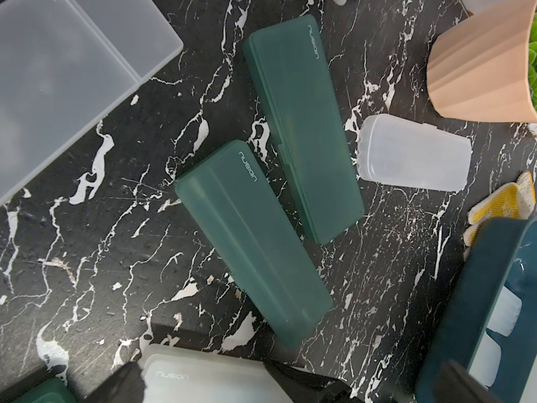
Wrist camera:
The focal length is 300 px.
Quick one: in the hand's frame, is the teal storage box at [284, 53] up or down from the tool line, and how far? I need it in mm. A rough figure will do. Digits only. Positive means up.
79
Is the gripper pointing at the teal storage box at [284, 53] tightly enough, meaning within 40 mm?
no
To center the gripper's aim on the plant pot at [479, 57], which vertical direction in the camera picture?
up
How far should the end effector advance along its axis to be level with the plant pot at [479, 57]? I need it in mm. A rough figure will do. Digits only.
304
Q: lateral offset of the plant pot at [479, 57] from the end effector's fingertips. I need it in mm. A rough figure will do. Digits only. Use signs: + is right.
206
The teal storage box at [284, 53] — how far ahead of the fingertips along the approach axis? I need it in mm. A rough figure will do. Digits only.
226
